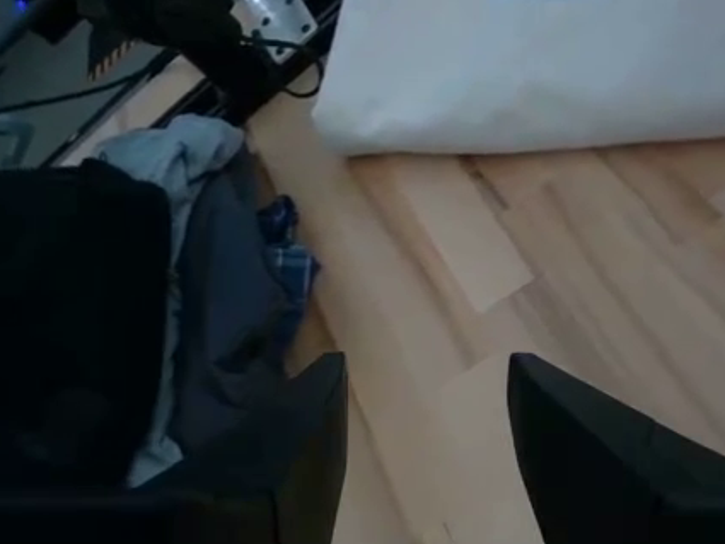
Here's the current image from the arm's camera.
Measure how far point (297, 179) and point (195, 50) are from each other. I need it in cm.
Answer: Looks like 14.2 cm.
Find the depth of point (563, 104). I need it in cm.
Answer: Somewhere near 32.3 cm.
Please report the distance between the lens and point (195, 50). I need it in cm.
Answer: Close to 47.4 cm.
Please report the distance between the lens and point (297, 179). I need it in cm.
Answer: 46.5 cm, roughly.
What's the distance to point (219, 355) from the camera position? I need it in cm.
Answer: Close to 32.5 cm.
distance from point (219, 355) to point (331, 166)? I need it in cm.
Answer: Estimated: 19.3 cm.
